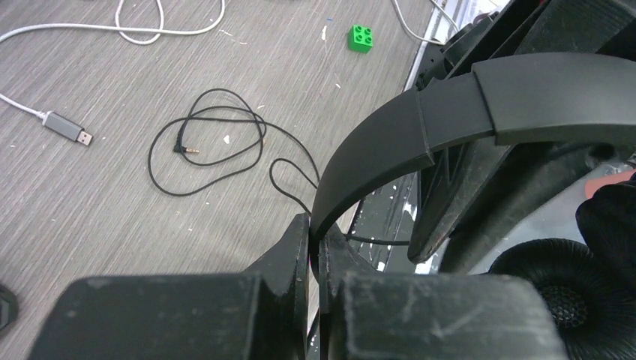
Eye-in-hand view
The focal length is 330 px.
**Question:** checking depth order, the point at [319, 58] or the point at [77, 208] nearer the camera? Answer in JSON.
**Answer:** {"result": "point at [77, 208]"}

**Question:** Estimate depth: the point at [97, 37]. Use cm. Answer in JSON.
**Answer:** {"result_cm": 37.6}

**Question:** Which one is more in the foreground, the point at [365, 101] or the point at [205, 152]? Answer in JSON.
**Answer:** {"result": "point at [205, 152]"}

